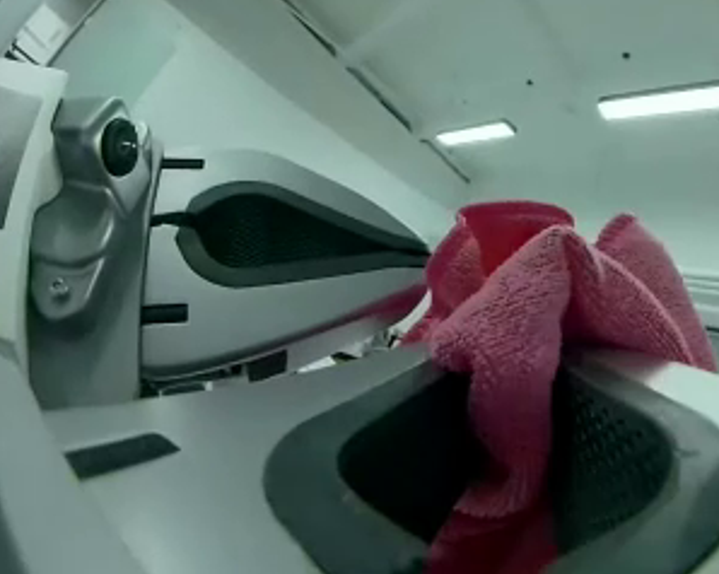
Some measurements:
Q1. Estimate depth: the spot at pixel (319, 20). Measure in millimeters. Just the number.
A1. 3611

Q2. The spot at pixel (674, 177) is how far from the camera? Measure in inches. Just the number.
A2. 88.3

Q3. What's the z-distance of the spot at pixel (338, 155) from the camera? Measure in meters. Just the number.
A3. 4.312

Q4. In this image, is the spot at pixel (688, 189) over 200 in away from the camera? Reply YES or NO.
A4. NO.

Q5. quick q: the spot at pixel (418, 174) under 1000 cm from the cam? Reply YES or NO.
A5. YES.

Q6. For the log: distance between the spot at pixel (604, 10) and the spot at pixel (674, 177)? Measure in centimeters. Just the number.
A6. 168.2

